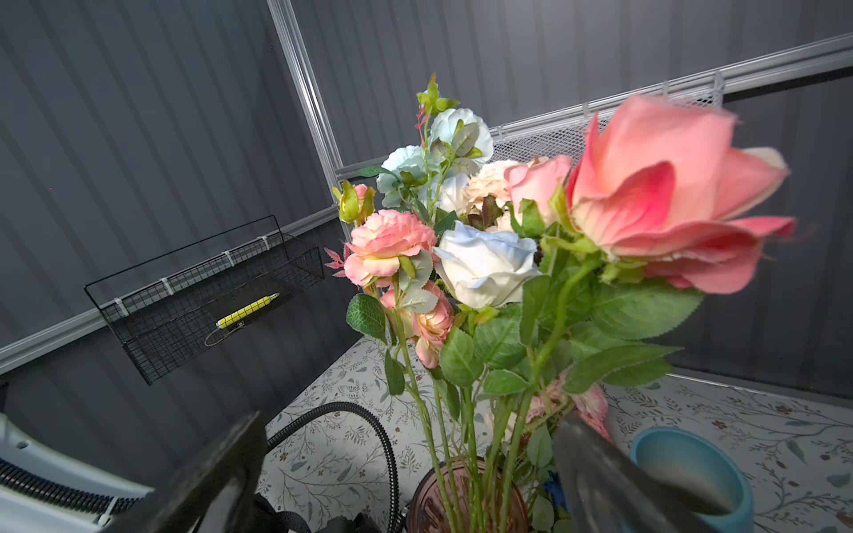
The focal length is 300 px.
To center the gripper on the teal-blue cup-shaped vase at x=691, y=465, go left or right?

right

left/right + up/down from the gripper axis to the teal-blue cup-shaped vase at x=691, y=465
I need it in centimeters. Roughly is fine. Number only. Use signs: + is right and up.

24, -18

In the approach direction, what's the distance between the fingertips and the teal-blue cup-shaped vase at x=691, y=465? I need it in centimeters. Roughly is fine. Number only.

10

